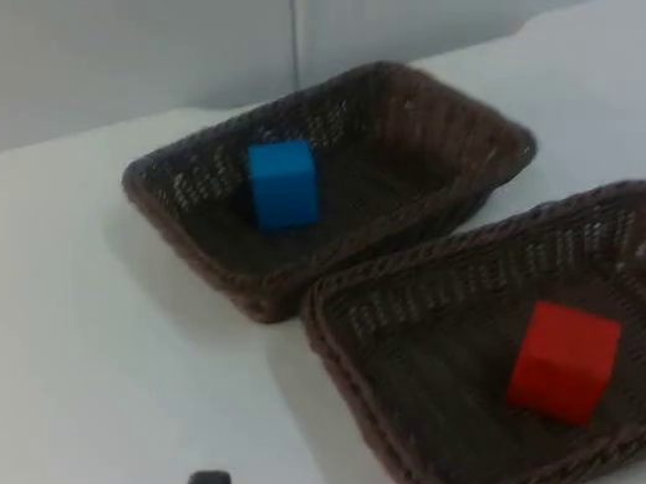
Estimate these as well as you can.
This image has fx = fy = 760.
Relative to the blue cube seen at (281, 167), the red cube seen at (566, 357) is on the right in the image.
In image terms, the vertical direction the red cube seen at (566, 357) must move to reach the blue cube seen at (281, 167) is up.
